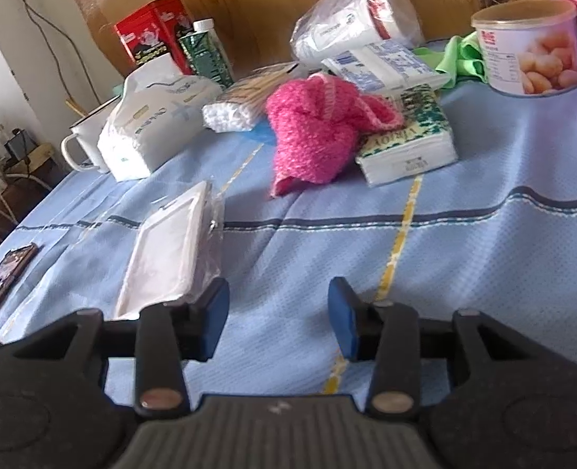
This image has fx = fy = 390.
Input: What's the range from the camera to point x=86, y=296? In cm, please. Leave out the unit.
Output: 26.5
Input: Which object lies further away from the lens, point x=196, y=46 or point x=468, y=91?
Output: point x=196, y=46
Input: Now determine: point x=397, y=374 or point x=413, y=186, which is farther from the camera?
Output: point x=413, y=186
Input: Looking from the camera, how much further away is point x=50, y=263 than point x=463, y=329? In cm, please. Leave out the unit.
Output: 25.9
